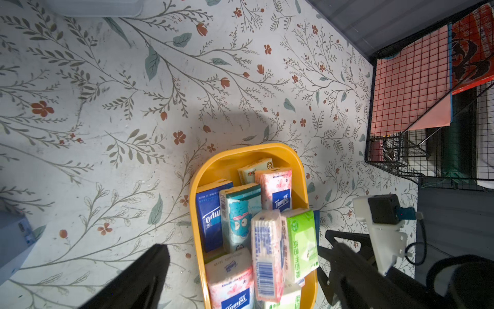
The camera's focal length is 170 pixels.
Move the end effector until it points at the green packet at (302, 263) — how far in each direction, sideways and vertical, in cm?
Right by 6.7 centimetres, then down by 11.4 centimetres.
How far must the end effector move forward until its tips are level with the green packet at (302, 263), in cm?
6.8 centimetres.
